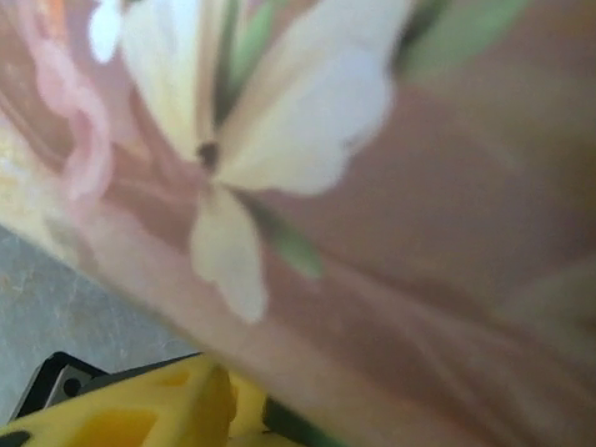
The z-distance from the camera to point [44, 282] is 0.290 meters.
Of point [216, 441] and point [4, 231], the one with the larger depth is point [4, 231].
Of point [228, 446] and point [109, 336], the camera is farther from point [109, 336].
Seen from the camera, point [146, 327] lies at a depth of 0.220 meters.
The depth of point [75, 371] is 0.162 meters.
